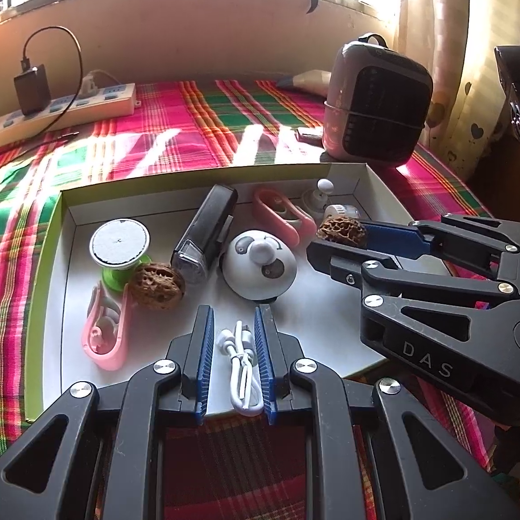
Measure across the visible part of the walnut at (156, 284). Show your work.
Actual size ≈ 2.3 cm
Edges: (153, 308), (160, 263)
Size in pixels = √((160 − 153)² + (308 − 263)²) = 46 px
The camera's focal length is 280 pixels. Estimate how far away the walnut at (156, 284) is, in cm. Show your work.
Depth = focal length × actual size / size in pixels = 280 × 2.3 / 46 = 14.0 cm
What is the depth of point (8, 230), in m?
0.175
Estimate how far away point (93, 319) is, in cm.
12.1
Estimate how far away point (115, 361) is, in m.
0.115
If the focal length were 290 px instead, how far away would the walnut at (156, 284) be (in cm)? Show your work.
Depth = focal length × actual size / size in pixels = 290 × 2.3 / 46 = 14.5 cm
